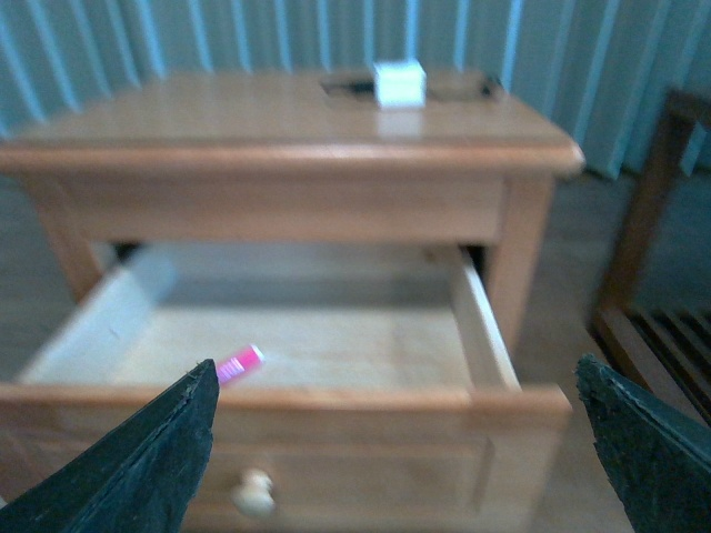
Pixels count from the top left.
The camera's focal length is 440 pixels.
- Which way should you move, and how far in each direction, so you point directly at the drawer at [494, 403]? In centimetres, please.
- Right 6.8 centimeters / down 11.4 centimeters
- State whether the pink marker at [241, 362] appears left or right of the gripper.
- Left
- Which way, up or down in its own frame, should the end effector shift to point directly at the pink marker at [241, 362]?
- Down
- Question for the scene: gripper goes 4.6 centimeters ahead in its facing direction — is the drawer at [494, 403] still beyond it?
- Yes
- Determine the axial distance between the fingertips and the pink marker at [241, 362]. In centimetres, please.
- 24.7 centimeters
